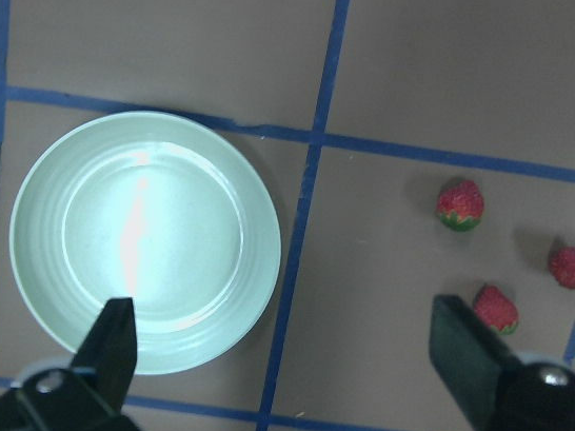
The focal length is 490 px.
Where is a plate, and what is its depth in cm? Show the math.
Location: (140, 207)
Edges: (17, 196), (273, 285)
Size in the image = sqrt((273 - 17)**2 + (285 - 196)**2) = 271 px
Physical size ~ 19.8 cm
Depth = focal length * physical size / size in the image = 490 * 19.8 / 271 = 35.8 cm
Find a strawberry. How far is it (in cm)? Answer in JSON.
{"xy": [492, 307], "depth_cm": 37.5}
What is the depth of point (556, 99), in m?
0.363
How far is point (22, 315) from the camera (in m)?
0.400
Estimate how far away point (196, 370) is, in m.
0.409
